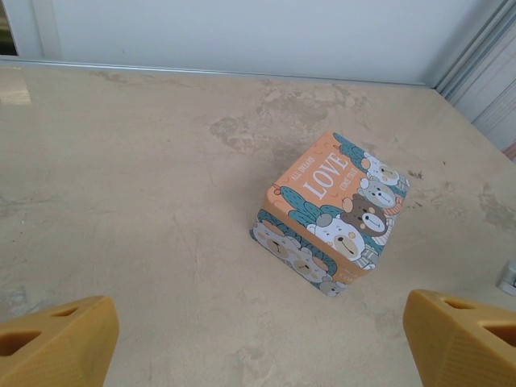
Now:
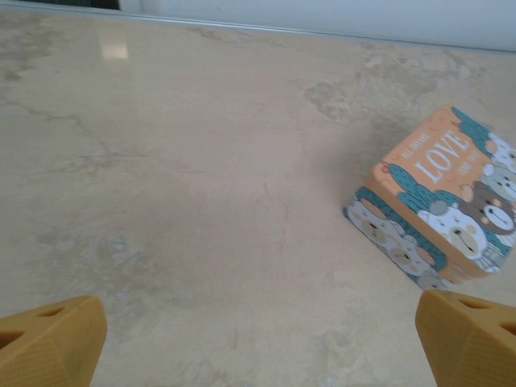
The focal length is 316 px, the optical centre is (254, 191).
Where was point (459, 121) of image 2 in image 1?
[340, 144]
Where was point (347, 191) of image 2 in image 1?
[253, 214]
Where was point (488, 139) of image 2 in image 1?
[363, 157]
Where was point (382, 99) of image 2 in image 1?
[281, 129]
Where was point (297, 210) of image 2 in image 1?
[207, 238]
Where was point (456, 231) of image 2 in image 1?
[339, 238]
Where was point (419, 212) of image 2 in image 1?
[308, 226]
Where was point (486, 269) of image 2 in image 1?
[365, 267]
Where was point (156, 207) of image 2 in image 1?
[62, 252]
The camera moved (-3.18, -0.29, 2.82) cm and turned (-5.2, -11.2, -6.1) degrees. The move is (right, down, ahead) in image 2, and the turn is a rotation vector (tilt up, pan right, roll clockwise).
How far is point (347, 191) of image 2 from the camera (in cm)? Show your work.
In image 1: (253, 214)
Lens distortion: small
With the camera's turn undone = (253, 214) rotated by (5.2, 11.2, 6.1) degrees = (314, 188)
Parallax in x = 314 - 347 = -33 px
Pixels from centre = 314 - 254 = 60 px
Depth = (focal length * move right - pixels from centre * move ahead) / parallax = (316 * (-3.18) - 60 * 2.82) / (-33) = (-1004.88 - 169.2) / (-33) = -1174.08 / (-33) = 35.6 cm
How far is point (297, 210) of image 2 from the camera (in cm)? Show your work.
In image 1: (207, 238)
Lens distortion: small
With the camera's turn undone = (207, 238) rotated by (5.2, 11.2, 6.1) degrees = (266, 207)
Parallax in x = 266 - 297 = -31 px
Pixels from centre = 266 - 254 = 12 px
Depth = (focal length * move right - pixels from centre * move ahead) / parallax = (316 * (-3.18) - 12 * 2.82) / (-31) = (-1004.88 - 33.84) / (-31) = -1038.72 / (-31) = 33.5 cm
